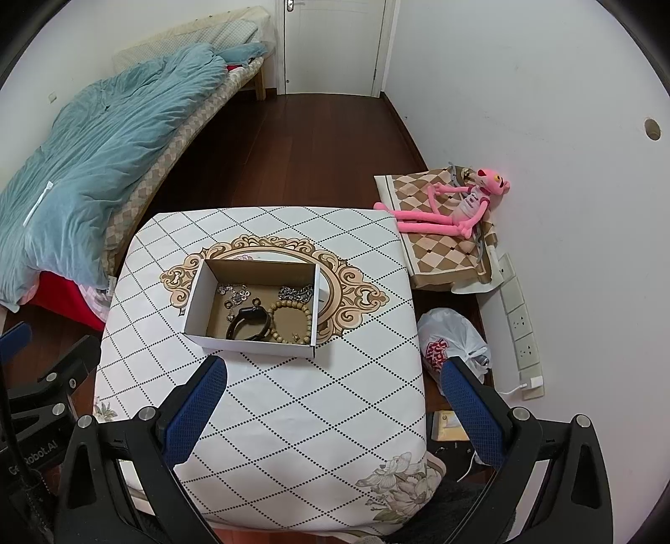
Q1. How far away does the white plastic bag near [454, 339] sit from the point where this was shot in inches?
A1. approx. 26.9in

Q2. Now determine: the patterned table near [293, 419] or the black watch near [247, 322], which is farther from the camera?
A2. the black watch

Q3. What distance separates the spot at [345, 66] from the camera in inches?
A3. approx. 62.9in

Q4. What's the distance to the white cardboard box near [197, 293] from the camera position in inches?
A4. approx. 13.1in

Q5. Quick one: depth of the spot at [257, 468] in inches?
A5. approx. 10.8in

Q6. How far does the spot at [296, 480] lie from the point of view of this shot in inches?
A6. approx. 10.7in

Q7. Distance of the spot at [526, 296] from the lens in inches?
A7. approx. 22.5in

